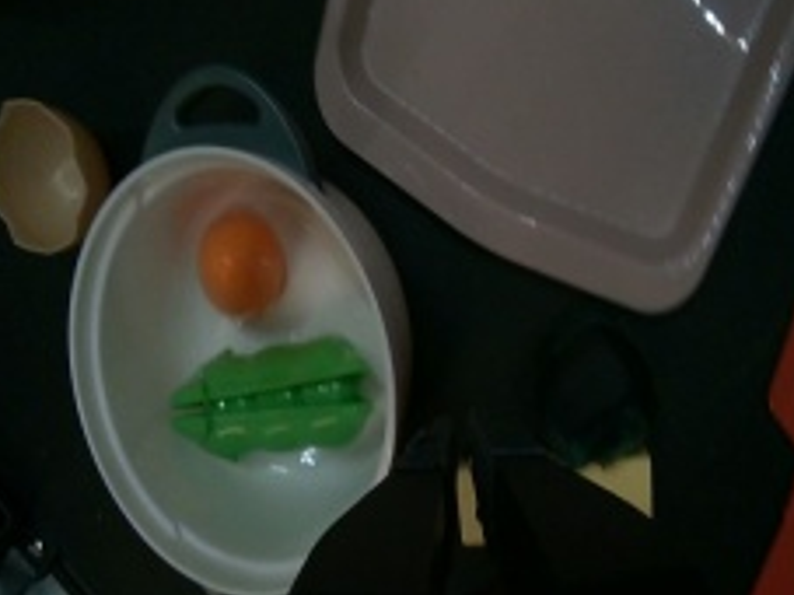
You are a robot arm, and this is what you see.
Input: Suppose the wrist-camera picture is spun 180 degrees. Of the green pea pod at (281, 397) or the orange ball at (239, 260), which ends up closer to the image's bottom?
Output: The orange ball.
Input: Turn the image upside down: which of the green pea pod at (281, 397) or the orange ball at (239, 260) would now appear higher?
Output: The green pea pod.
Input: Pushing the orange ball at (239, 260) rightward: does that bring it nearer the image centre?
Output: Yes.
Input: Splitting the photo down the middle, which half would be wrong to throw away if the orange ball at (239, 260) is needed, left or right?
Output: Left.
